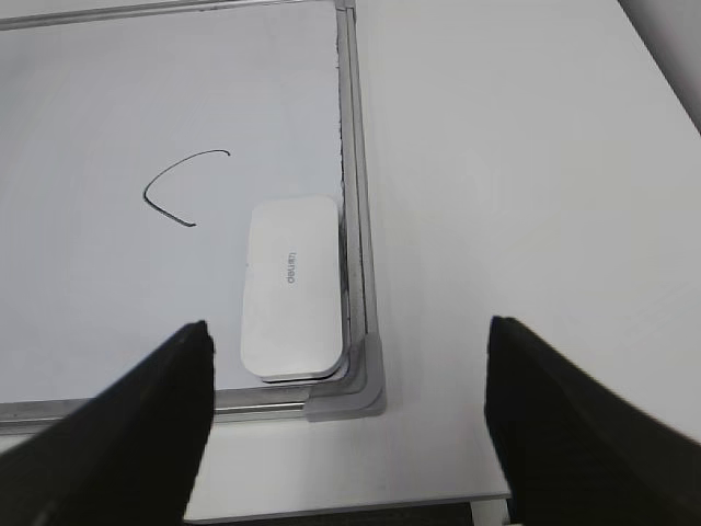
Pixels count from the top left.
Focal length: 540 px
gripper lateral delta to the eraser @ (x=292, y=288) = 31 mm left
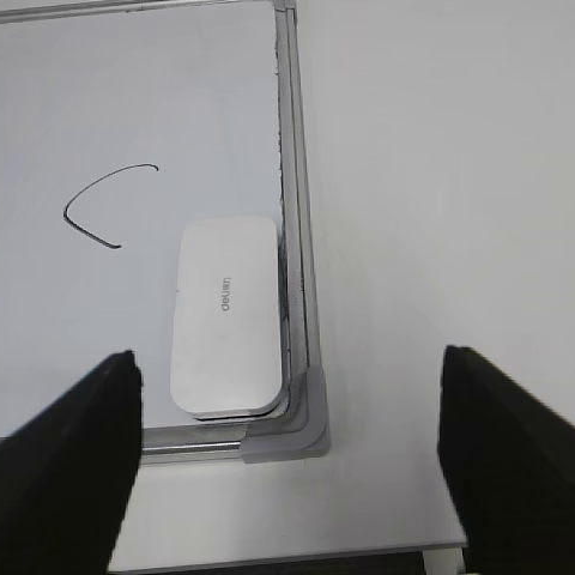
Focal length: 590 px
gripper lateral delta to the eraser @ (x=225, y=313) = 32 mm left
